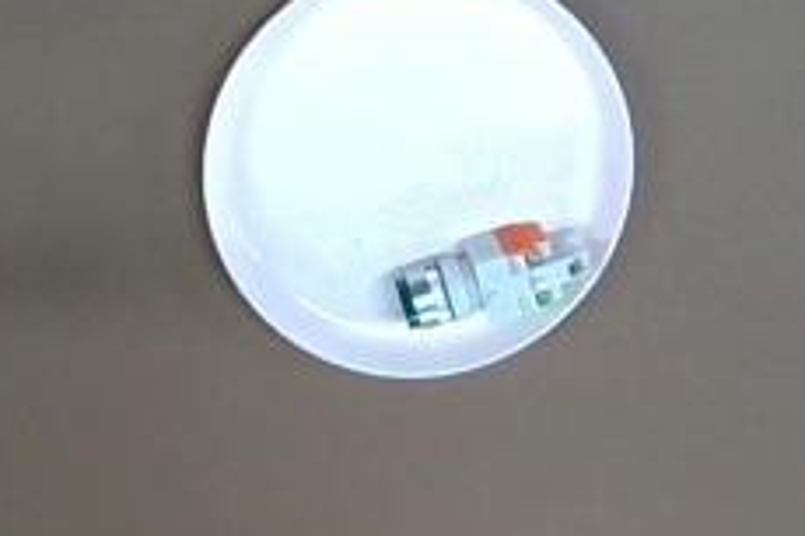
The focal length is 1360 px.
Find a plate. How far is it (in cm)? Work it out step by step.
Pixel: (421, 103)
Edge pixels: (204, 168), (631, 168)
Apparent size = 631 - 204 = 427 px
True size ≈ 18.6 cm
Depth = focal length * true size / apparent size = 1360 * 18.6 / 427 = 59.2 cm
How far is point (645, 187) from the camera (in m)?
0.604
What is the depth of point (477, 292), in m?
0.591
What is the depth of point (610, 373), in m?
0.632
